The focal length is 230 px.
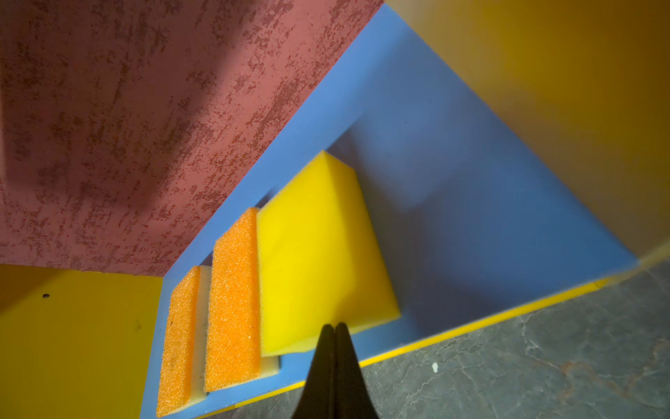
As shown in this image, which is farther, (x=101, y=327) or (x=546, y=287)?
(x=101, y=327)

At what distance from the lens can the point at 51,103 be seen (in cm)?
26.3

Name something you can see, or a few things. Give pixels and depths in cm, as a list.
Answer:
- shelved yellow sponge (307, 261): 11.8 cm
- blue board (452, 217): 10.2 cm

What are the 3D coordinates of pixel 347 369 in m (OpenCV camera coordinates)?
(0.005, 0.046, 0.069)

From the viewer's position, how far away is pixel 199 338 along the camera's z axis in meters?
0.222

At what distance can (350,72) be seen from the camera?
183 millimetres

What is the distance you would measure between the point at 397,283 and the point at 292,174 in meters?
0.128

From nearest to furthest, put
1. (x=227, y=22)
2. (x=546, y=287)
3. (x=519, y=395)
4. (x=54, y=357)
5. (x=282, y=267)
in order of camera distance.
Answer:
(x=546, y=287), (x=282, y=267), (x=519, y=395), (x=227, y=22), (x=54, y=357)

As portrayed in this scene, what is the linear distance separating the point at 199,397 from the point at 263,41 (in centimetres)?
32.9

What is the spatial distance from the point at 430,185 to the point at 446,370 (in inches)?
7.37

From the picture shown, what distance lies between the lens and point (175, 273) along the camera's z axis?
367 mm

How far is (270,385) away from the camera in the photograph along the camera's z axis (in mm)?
156

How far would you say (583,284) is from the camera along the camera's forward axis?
7.3cm

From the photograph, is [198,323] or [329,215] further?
[198,323]

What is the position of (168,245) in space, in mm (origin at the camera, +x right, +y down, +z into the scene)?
(-378, 92, 549)

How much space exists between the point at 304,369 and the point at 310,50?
0.969 ft

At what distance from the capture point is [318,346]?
0.080m

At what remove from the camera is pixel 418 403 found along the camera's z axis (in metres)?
0.220
